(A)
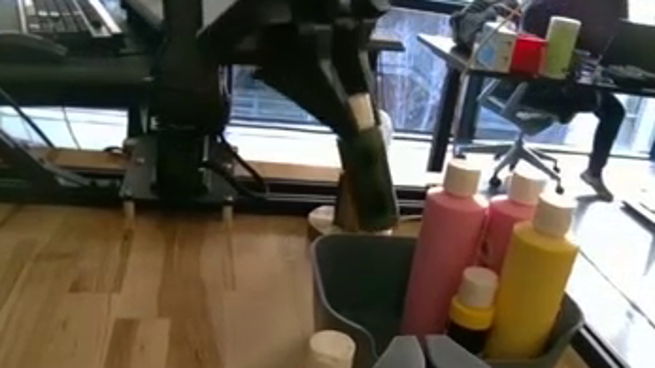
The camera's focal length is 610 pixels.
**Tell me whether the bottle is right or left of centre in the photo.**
right

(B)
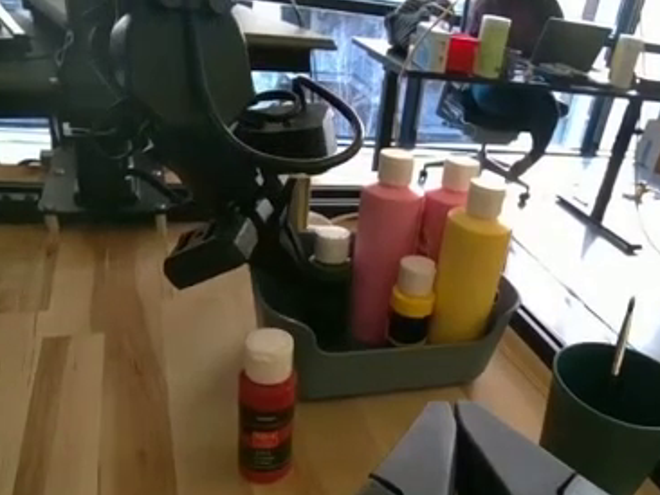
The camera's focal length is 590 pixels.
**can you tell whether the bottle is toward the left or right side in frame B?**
right

